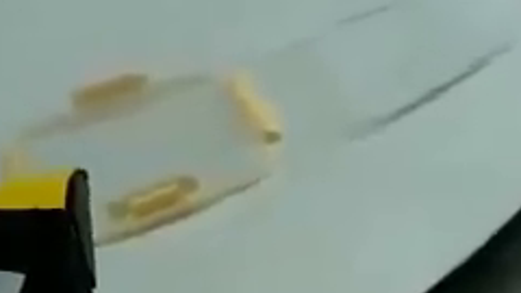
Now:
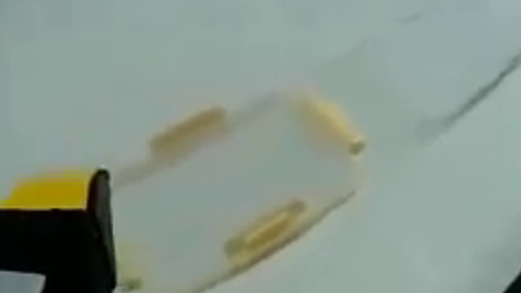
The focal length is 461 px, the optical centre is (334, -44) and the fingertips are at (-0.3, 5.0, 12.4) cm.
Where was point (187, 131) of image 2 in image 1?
[107, 92]
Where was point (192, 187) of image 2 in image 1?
[105, 147]
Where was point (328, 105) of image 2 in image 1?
[252, 91]
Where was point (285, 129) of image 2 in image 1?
[207, 107]
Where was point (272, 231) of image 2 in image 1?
[161, 201]
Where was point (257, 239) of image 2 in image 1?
[144, 206]
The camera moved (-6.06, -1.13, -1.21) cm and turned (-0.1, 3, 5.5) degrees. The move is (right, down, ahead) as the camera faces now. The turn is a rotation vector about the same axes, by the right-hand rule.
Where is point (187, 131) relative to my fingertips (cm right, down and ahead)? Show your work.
In image 1: (107, 92)
Lens distortion: too large to triangulate
Estimated depth: about 30.1 cm
Right of the camera: about -10.5 cm
Down from the camera: about 12.5 cm
From the fingertips = (right, down, depth) - fingertips = (-10.5, 12.5, 30.1) - (-0.3, 5.0, 12.4) = (-10.2, 7.5, 17.7) cm
If I closed now, would that point be between the fingertips? no
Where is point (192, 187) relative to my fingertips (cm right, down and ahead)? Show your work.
In image 1: (105, 147)
Lens distortion: too large to triangulate
Estimated depth: about 28.2 cm
Right of the camera: about -10.0 cm
Down from the camera: about 16.1 cm
From the fingertips = (right, down, depth) - fingertips = (-10.0, 16.1, 28.2) - (-0.3, 5.0, 12.4) = (-9.7, 11.1, 15.8) cm
If I closed now, would that point be between the fingertips? no
